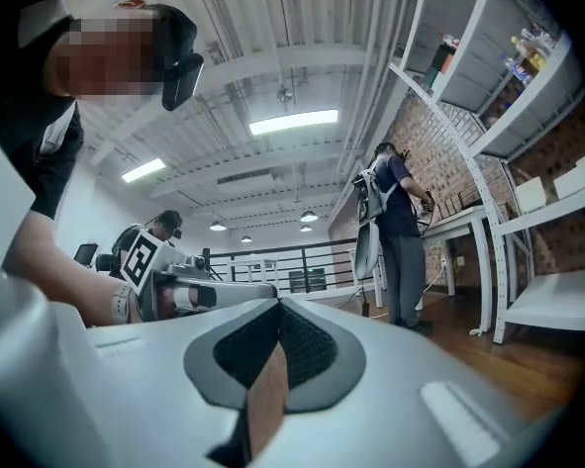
What's the distance from my viewpoint to the surface at (383,102) in feet? Return JSON. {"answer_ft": 5.0}
From this vantage point, how far off is the surface at (215,132) in feet? Return JSON. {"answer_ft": 6.4}
What's the depth to the surface at (164,149) in feet? Return JSON. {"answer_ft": 6.4}
What depth does the camera see the surface at (235,168) at in feet? Return JSON. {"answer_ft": 8.5}
From this vantage point, how far off is the surface at (217,103) in feet? Return JSON. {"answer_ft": 4.9}
Let me know the depth of the surface at (268,197). I need it in feet. Return JSON. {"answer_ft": 13.0}
